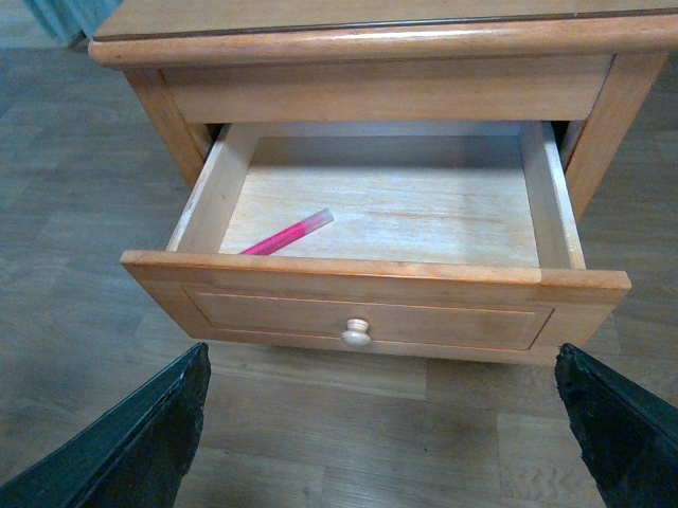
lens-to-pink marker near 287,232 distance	44.7cm
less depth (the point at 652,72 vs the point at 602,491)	The point at 602,491
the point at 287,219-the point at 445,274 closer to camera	The point at 445,274
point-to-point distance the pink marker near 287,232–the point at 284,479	36.9cm
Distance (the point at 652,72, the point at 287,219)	34.7cm
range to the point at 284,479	59.0cm
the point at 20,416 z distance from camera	69.6cm
